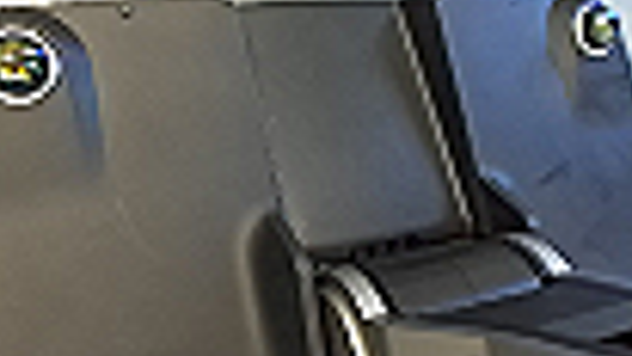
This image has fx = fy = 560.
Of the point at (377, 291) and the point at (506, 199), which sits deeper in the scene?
The point at (506, 199).
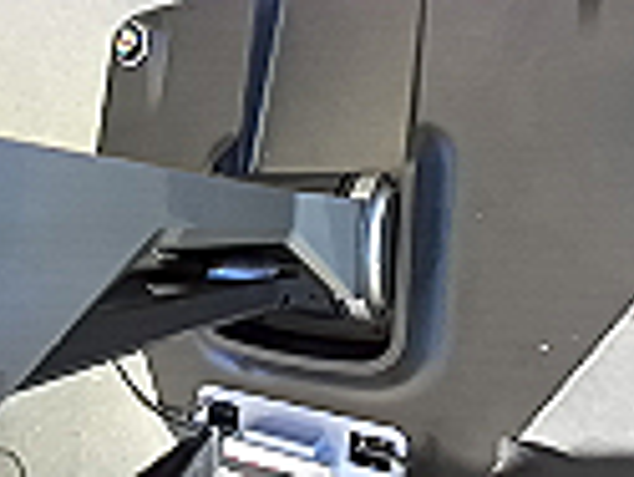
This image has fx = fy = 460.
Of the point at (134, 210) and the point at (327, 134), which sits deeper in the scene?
The point at (327, 134).
